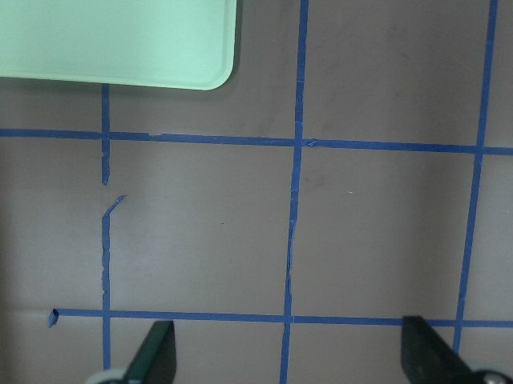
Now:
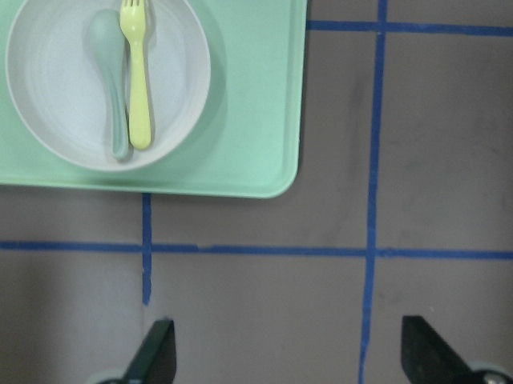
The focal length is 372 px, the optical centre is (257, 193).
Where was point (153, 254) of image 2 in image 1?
[111, 140]
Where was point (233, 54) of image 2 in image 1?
out of view
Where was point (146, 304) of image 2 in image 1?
[105, 184]
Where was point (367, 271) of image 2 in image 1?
[295, 159]
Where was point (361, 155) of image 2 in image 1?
[289, 57]
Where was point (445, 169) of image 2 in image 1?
[361, 70]
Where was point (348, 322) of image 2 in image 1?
[279, 204]
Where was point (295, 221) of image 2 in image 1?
[233, 113]
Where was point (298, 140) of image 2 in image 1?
[234, 40]
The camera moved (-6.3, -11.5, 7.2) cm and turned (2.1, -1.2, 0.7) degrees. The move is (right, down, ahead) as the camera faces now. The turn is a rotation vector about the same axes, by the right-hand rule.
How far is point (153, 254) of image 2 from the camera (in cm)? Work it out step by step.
Match in image 1: (111, 140)
Lens distortion: small
Corrected for the turn = (111, 140) rotated by (-2.1, 1.2, -0.7) degrees = (120, 156)
Parallax in y = 156 - 254 = -98 px
Pixels from centre = 156 - 193 = -37 px
Depth = (focal length · move down - pixels from centre · move ahead) / parallax = (372 · (-11.5) - (-37) · 7.2) / (-98) = (-4278 - (-266.4)) / (-98) = -4011.6 / (-98) = 40.9 cm
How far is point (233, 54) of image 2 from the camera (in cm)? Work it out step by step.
Match in image 1: out of view, so can't triangulate
Depth by eye ≈ 38.9 cm
